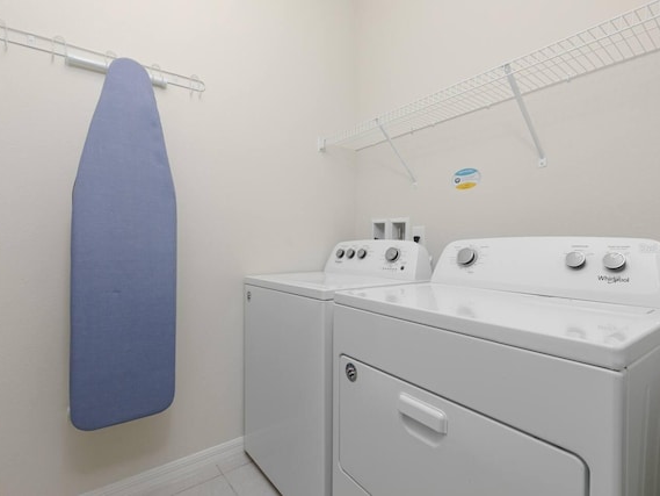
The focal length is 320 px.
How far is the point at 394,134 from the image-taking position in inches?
71.5

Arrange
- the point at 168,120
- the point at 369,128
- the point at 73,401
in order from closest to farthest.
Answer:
1. the point at 73,401
2. the point at 168,120
3. the point at 369,128

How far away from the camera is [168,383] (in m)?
1.23

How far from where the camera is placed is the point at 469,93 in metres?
1.40

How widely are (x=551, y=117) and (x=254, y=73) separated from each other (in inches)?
52.8

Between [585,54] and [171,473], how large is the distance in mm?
2269

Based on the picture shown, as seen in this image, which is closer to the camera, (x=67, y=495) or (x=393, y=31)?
(x=67, y=495)

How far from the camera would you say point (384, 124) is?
5.56ft

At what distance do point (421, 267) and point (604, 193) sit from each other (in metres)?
0.66

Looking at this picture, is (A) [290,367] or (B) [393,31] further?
(B) [393,31]

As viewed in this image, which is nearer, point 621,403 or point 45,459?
point 621,403

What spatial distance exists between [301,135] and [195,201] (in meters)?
0.72

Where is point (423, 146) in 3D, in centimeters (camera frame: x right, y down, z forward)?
(48, -52, 168)

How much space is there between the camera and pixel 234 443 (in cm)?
154

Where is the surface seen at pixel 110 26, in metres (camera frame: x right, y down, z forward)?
(-0.87, -0.88, 1.23)

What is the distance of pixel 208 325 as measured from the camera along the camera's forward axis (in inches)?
57.8

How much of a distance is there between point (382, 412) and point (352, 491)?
0.31m

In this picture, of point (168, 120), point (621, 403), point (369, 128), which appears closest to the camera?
point (621, 403)

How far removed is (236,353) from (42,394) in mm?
725

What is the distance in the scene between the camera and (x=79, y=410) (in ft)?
3.43

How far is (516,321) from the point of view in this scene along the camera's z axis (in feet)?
2.12

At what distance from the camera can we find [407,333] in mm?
777

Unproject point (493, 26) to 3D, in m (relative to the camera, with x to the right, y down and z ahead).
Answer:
(0.69, -0.94, 1.39)
